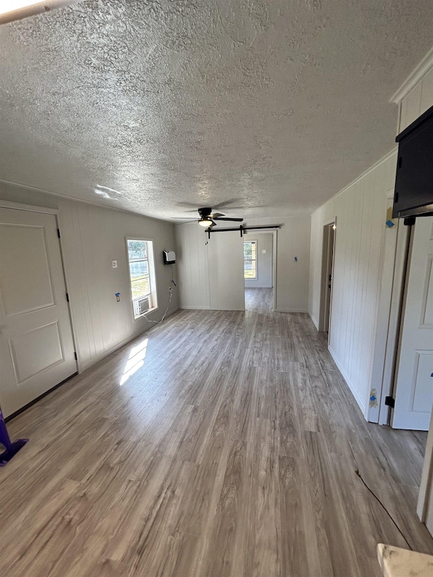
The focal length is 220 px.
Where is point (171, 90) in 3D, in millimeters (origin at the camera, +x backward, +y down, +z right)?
(-1047, -925, -211)

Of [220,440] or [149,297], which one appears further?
[149,297]

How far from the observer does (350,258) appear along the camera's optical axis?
2.70 m

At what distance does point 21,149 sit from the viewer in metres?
1.59

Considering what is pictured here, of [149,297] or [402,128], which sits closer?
[402,128]

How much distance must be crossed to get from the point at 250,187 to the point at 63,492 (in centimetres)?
334

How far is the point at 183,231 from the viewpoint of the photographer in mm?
6098

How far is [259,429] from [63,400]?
2252mm

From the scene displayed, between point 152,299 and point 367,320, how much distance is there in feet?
14.3

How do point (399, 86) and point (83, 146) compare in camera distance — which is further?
point (83, 146)

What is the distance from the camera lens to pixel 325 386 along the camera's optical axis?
272 cm

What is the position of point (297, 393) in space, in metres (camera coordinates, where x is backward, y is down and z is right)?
(-2.61, 1.23, 0.94)

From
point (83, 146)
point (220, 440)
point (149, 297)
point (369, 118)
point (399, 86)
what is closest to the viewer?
point (399, 86)

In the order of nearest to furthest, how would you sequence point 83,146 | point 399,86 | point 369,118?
1. point 399,86
2. point 369,118
3. point 83,146

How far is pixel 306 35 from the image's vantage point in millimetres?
791

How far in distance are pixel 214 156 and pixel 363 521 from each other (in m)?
2.70

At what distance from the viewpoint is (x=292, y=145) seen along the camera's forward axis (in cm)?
166

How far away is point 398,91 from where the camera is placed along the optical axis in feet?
3.58

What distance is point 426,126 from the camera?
859 millimetres

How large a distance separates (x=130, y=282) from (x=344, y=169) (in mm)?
3786

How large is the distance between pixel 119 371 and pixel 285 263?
4331 mm

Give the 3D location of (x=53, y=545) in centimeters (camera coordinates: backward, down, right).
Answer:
(-130, 150, -95)

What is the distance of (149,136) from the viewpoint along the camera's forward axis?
1.46 metres
